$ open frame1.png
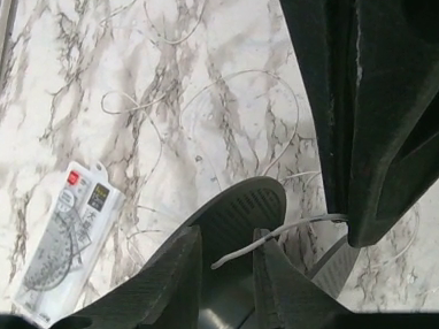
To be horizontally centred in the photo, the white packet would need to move right.
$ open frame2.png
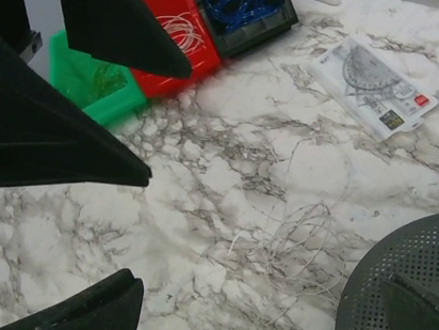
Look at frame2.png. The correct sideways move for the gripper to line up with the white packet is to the right.
